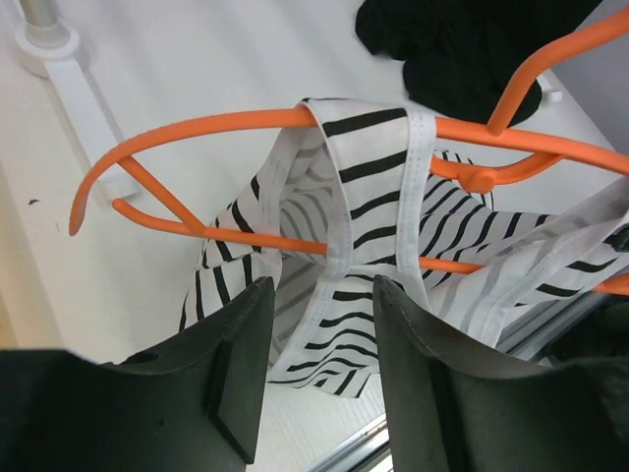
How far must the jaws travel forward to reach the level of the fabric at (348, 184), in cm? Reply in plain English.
The fingertips would come level with the fabric at (348, 184) after a forward move of 2.8cm.

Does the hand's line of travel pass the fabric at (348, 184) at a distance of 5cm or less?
Yes.

